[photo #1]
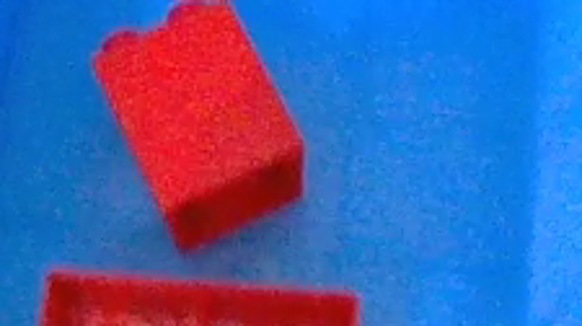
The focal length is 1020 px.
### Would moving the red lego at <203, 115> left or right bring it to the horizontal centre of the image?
Right.

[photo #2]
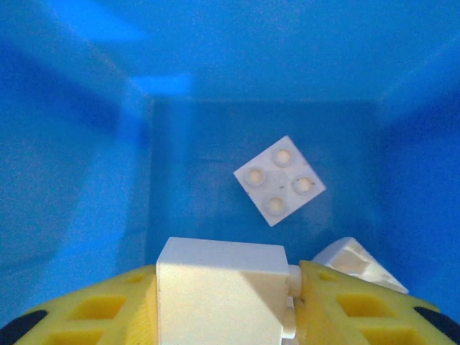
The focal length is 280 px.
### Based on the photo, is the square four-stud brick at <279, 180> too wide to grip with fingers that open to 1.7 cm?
Yes.

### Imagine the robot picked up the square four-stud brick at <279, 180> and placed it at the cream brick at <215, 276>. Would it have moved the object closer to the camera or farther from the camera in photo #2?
Closer.

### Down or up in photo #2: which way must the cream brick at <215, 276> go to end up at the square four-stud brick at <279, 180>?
Up.

